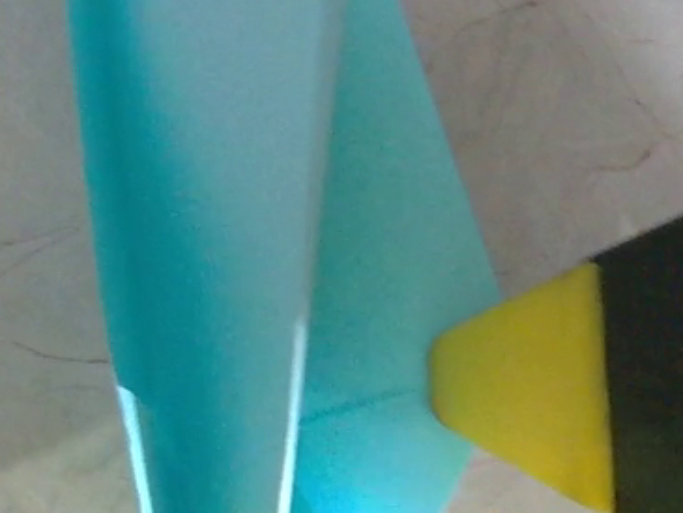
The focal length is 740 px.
[request] Where along the depth axis is the spot at [674, 276], counting from the camera (cm)?
[reply] 9.6 cm, roughly.
[request] Where along the depth axis is the spot at [466, 25], counting from the camera (cm)?
[reply] 17.4 cm, roughly.
[request] Where along the depth axis is the spot at [27, 409], counting from the camera (cm)?
[reply] 12.9 cm, roughly.
[request] Where along the depth axis is the spot at [487, 336], counting from the camera (cm)?
[reply] 12.1 cm, roughly.
[request] Where along the depth axis is the spot at [88, 261], counting from the camera (cm)?
[reply] 13.4 cm, roughly.
[request] Where along the depth axis is the spot at [474, 461], counting from the camera (cm)?
[reply] 17.3 cm, roughly.
[request] Check whether the distance from the camera to the spot at [298, 283] exceeds 6 cm. Return a boolean.
[reply] True
[request] how far between the spot at [487, 336] and the spot at [88, 261]
In cm, please.
[reply] About 7.2 cm, straight-line.
